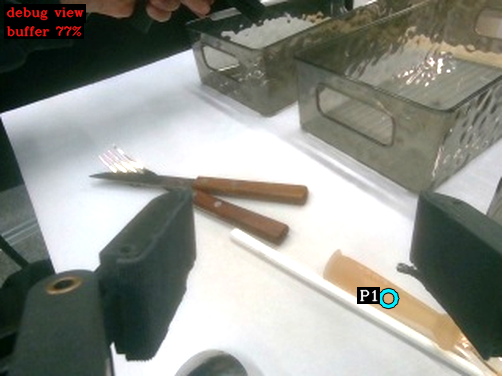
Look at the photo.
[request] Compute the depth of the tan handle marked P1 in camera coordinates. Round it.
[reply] approximately 20cm
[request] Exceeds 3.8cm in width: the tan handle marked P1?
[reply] no
